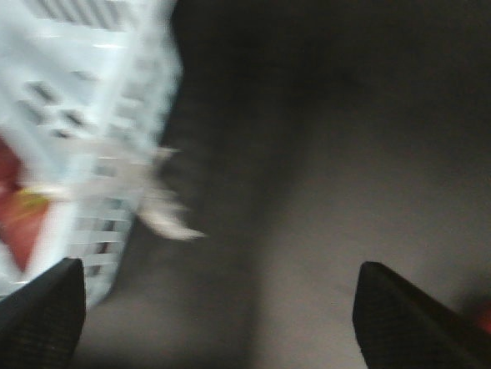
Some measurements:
<question>How far does the dark red apple at column 22, row 216 lie from the point of view of this shot? In centimeters, please. Number only.</question>
<answer>28.9</answer>
<question>what sideways move puts the gripper in line with the dark red apple at column 22, row 216? In centimeters, please.</question>
<answer>14.0 to the left</answer>
